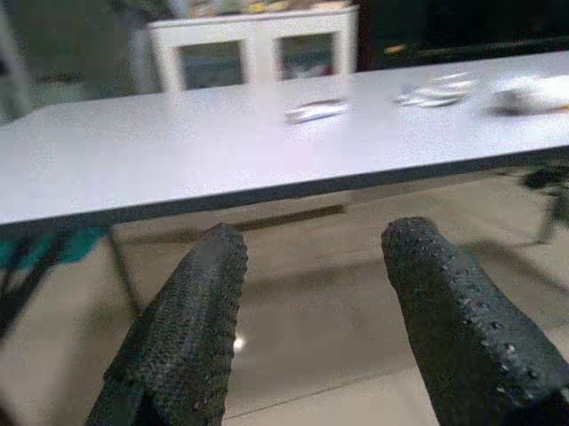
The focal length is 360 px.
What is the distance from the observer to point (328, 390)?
3.143 feet

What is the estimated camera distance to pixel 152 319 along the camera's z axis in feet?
0.213

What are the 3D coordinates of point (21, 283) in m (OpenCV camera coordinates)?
(-0.480, 0.127, 0.643)

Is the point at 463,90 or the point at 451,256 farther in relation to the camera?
the point at 463,90

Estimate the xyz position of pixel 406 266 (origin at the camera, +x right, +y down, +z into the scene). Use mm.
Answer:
(30, 14, 92)

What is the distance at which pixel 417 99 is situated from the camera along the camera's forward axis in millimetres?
652

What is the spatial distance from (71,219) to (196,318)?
360 mm

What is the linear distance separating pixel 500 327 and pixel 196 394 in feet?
0.177

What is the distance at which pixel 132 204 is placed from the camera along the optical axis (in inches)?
14.48

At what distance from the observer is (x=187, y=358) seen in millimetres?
61

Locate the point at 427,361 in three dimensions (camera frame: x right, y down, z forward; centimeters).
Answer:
(3.0, 3.2, 7.8)

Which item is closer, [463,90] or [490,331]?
[490,331]

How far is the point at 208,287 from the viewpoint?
7.3 centimetres

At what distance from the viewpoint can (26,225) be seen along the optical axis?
14.18 inches

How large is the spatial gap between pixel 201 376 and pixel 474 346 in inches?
1.89

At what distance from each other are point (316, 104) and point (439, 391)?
1.939 feet

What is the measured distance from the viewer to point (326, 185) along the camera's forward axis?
0.396m

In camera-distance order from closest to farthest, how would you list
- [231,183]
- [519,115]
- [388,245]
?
[388,245]
[231,183]
[519,115]

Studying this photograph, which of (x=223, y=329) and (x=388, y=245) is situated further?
(x=388, y=245)

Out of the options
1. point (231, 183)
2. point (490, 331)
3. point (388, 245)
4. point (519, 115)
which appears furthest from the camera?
point (519, 115)

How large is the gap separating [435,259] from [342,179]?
32.1cm

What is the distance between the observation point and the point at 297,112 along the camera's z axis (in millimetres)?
607

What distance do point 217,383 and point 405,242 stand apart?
0.056 metres
